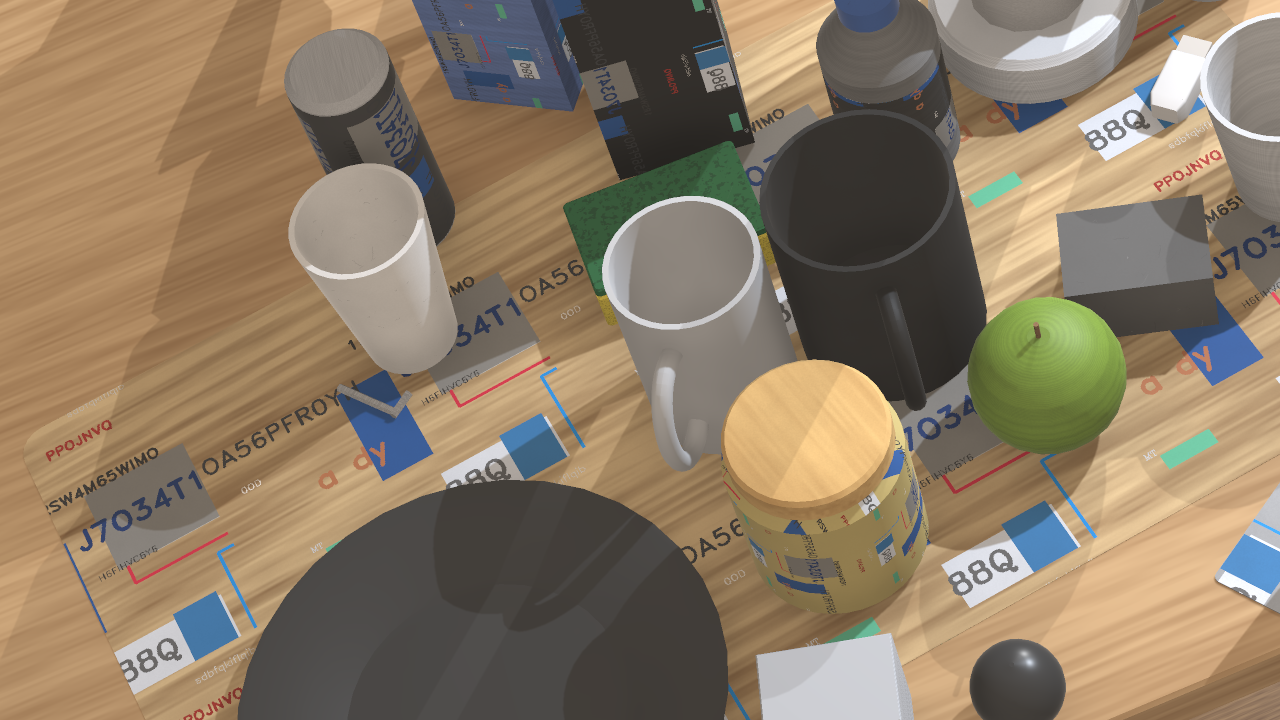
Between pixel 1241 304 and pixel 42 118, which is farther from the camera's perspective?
pixel 42 118

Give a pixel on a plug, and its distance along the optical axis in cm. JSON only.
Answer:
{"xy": [1179, 80], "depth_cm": 166.3}

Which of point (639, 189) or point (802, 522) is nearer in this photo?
point (802, 522)

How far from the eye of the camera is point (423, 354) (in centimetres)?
167.2

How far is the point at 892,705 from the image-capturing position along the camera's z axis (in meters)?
1.46

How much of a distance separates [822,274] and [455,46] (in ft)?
0.97

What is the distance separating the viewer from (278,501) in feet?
5.45

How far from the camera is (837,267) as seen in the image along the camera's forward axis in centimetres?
152.7

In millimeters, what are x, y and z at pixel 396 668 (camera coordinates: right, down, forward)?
(-115, 146, 1589)

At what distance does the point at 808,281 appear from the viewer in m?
1.54

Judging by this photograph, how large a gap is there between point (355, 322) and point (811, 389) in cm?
25.6

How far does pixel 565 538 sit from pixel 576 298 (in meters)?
0.15

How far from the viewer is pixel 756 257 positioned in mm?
1541

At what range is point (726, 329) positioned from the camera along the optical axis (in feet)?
5.05

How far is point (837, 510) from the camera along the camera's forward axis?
1.48 meters

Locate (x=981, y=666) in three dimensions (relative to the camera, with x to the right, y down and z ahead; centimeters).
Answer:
(15.1, 13.6, 148.6)

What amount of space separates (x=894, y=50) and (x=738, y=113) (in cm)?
11.7

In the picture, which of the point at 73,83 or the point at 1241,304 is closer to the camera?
the point at 1241,304

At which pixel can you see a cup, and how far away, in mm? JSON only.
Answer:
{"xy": [363, 238], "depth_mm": 1669}
